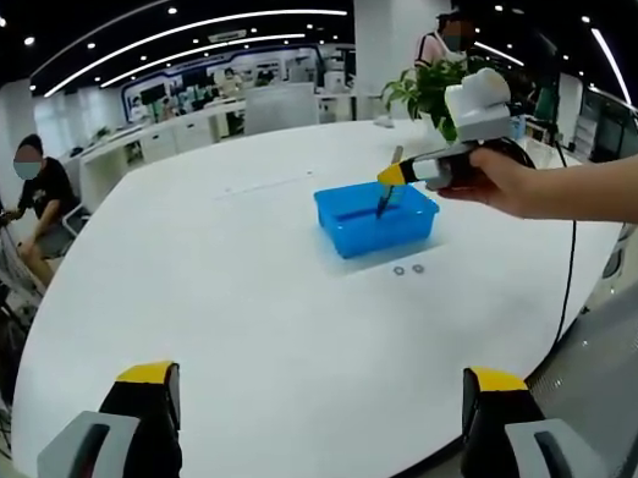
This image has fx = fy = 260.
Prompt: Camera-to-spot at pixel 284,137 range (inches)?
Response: 37.2 in.

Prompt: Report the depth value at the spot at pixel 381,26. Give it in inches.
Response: 81.0 in.

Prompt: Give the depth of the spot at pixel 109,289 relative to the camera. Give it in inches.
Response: 13.0 in.

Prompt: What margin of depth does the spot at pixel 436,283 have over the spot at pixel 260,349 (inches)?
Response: 2.2 in.

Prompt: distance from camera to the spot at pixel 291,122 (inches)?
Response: 57.2 in.

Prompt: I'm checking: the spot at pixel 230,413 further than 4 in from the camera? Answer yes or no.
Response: Yes.

